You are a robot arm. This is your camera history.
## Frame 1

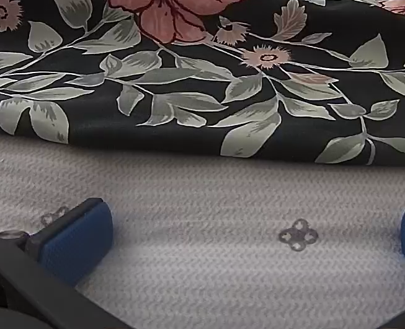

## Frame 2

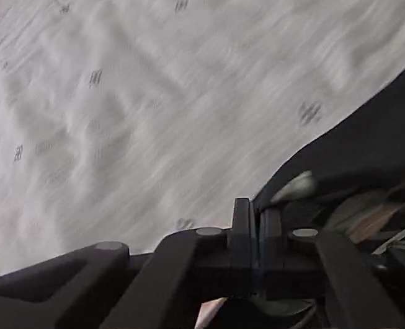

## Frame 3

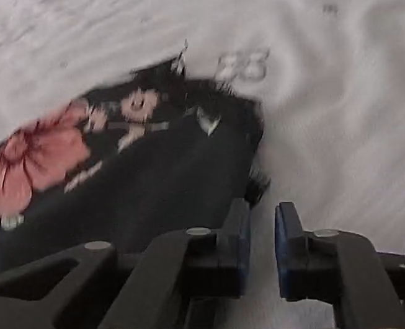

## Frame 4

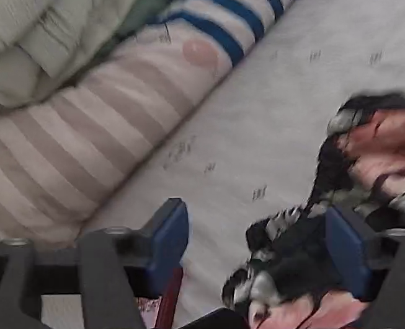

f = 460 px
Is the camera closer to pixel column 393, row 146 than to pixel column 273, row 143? yep
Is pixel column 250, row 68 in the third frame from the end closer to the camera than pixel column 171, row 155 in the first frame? nope
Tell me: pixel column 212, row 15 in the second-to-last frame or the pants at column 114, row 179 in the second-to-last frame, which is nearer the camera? pants at column 114, row 179 in the second-to-last frame
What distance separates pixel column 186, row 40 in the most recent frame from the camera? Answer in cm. 53.9
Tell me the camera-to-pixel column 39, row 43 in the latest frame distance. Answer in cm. 52.5
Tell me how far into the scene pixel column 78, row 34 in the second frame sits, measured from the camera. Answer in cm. 37.3
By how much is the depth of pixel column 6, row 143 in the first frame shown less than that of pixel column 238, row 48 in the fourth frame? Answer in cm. 38.4
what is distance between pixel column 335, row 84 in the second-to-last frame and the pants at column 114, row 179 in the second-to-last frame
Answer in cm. 12.4
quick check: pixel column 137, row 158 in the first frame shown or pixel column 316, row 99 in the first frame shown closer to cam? pixel column 137, row 158 in the first frame shown
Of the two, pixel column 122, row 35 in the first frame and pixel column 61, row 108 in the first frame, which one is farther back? pixel column 122, row 35 in the first frame
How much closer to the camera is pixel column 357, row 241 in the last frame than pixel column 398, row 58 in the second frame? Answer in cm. 10.6
